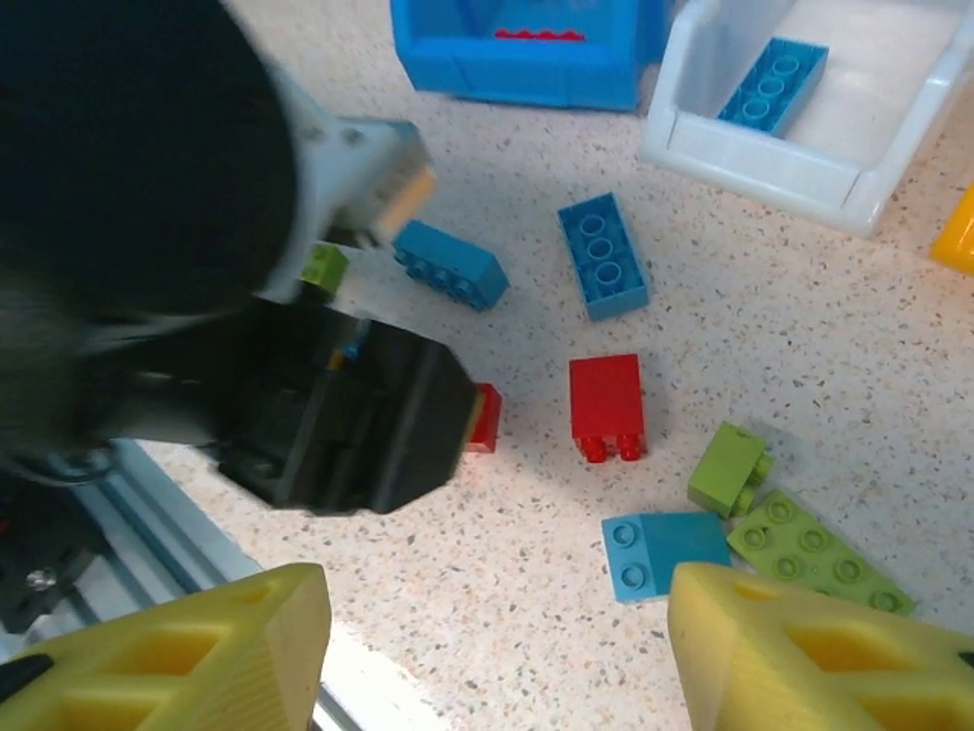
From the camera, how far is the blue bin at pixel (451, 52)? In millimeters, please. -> It's about 356 millimeters away.
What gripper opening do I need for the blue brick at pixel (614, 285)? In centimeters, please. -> Somewhere near 3.1 centimeters.
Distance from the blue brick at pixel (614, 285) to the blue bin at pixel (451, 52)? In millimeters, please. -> That's roughly 180 millimeters.
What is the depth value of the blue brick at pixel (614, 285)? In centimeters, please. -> Roughly 30.1 centimeters.
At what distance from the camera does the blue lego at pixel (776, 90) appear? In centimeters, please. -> That's 31.8 centimeters.
